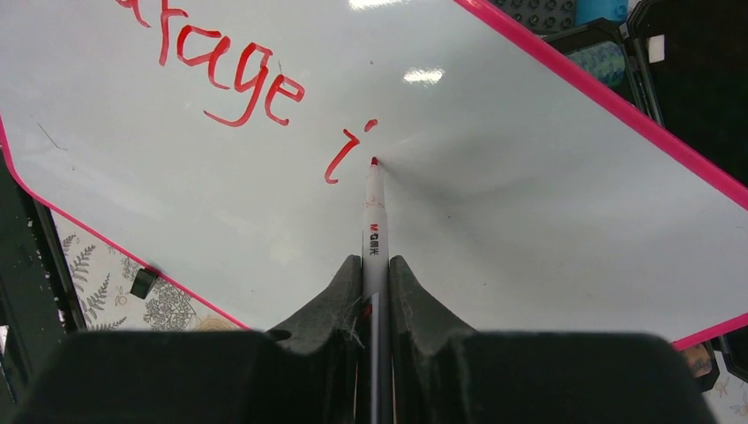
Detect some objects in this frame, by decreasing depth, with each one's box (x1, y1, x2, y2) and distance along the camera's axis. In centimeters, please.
black binder clip: [130, 269, 158, 299]; 31.3 cm
blue cylindrical object: [566, 42, 626, 87]; 30.4 cm
white whiteboard: [0, 0, 748, 346]; 21.1 cm

